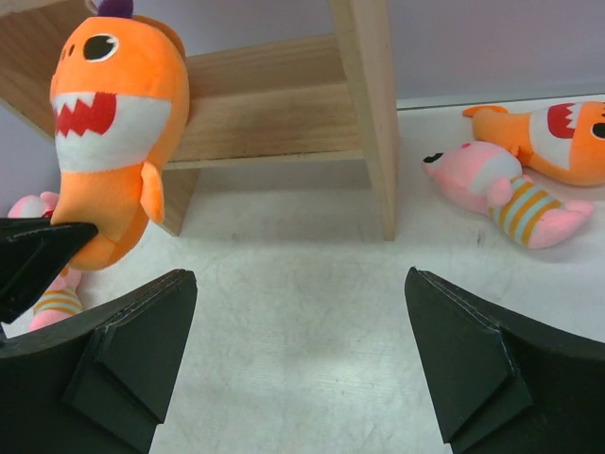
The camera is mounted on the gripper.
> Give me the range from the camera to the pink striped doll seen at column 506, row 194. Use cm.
44.7 cm
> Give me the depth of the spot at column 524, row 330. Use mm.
83 mm
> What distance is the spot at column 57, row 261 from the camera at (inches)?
10.7 in
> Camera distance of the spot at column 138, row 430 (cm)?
10.0 cm
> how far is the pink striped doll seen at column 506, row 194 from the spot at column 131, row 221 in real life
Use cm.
41.3 cm
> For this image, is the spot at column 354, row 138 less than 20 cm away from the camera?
no
